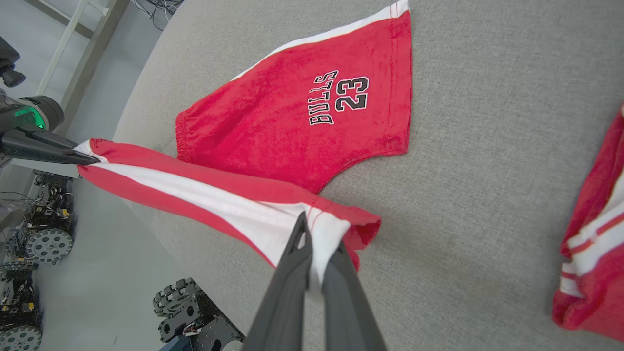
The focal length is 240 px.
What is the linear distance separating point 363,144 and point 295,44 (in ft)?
0.505

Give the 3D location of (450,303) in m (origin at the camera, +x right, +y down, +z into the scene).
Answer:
(0.098, 0.076, 0.167)

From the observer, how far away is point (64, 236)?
116.9cm

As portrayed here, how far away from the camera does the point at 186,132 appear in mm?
315

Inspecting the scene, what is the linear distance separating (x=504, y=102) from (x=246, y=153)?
0.246 m

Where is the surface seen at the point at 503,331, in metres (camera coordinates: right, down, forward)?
(0.124, 0.088, 0.150)

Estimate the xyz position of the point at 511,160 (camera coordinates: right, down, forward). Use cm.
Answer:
(14.1, -2.5, 16.6)

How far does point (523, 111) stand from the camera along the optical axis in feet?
0.555

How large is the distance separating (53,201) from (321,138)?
1693 millimetres

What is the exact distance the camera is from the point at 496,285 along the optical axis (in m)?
0.156

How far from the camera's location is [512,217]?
15.8 cm

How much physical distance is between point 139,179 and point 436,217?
261mm

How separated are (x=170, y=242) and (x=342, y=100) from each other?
0.318 metres

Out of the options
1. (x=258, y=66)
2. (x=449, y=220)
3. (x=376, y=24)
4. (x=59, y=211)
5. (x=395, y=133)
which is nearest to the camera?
(x=449, y=220)

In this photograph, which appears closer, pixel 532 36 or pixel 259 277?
pixel 532 36

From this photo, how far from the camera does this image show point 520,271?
151 millimetres

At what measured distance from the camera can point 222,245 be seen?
29.8cm

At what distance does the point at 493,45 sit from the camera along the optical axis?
191 mm

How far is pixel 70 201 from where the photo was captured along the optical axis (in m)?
1.324

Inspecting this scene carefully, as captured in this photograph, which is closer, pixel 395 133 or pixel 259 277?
pixel 395 133

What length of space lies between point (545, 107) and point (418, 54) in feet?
0.364

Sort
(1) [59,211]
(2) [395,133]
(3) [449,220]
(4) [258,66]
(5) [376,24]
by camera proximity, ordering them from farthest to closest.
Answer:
(1) [59,211], (4) [258,66], (5) [376,24], (2) [395,133], (3) [449,220]

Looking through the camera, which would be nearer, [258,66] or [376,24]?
[376,24]
